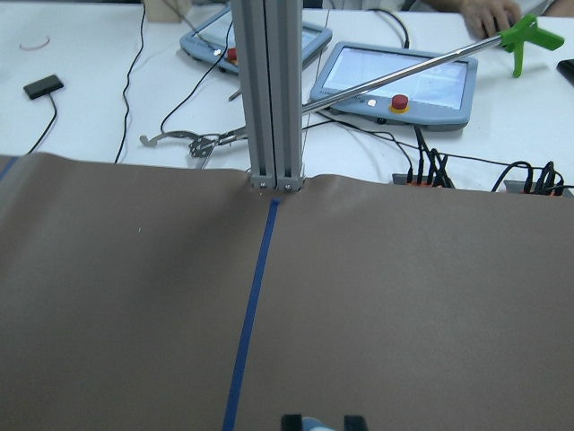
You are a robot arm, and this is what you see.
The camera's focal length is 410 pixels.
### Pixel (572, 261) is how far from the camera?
46.4 centimeters

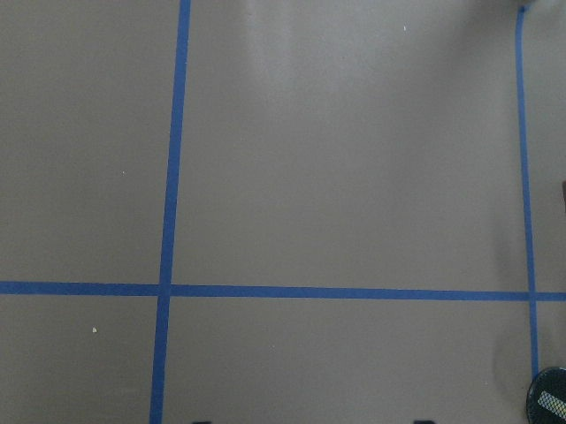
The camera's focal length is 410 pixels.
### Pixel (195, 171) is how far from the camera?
37.5 centimeters

